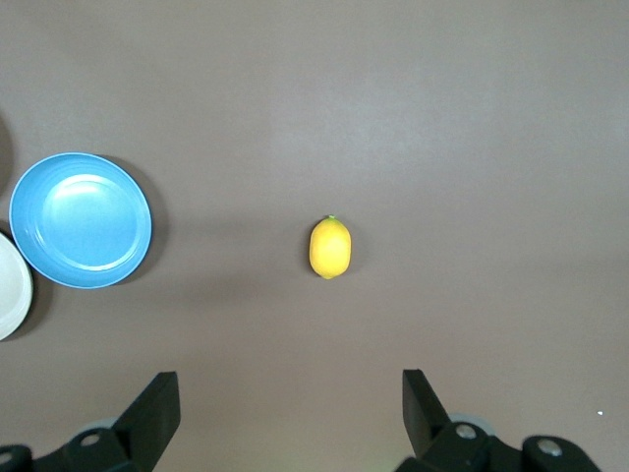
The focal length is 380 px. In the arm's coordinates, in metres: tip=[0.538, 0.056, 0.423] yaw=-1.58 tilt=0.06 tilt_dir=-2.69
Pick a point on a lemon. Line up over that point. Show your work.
Lemon: at (330, 241)
Where the gripper would land: (300, 229)
Offset right in the image ≈ 0.044 m
Offset up in the image ≈ -0.010 m
Image right, in the arm's axes = (cos(yaw), sin(yaw)) = (cos(-1.58), sin(-1.58)) = (-0.009, -1.000)
Image up, in the arm's axes = (-sin(yaw), cos(yaw)) = (1.000, -0.009)
Move = offset right × image right + offset up × image up = 0.044 × (-0.009, -1.000) + (-0.010) × (1.000, -0.009) = (-0.010, -0.044) m
Goal = tip + move = (0.538, 0.056) + (-0.010, -0.044) = (0.528, 0.012) m
Length of the move = √((-0.010)² + (-0.044)²) = 0.045 m
Lined up already (within 0.02 m)? 0.045 ≥ 0.02, so no
